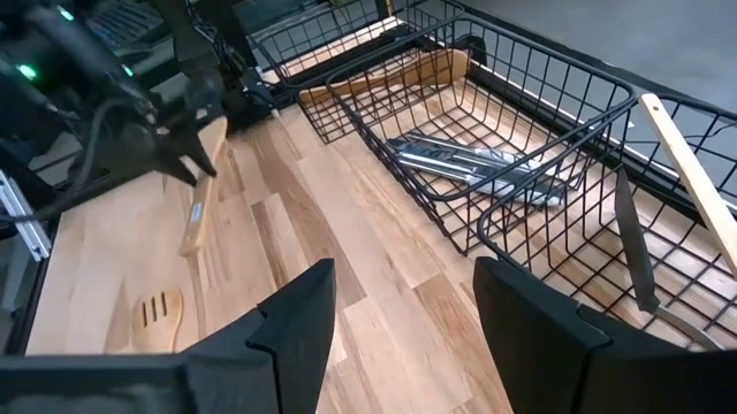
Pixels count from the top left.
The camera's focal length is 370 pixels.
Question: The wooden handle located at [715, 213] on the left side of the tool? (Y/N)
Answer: N

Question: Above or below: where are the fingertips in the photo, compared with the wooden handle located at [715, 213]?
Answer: below

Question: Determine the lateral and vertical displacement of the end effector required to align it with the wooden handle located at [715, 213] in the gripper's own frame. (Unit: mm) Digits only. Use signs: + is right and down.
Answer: 228, 40

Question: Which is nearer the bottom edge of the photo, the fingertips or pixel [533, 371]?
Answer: pixel [533, 371]

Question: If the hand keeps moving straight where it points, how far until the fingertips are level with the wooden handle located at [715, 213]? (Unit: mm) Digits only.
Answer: 146

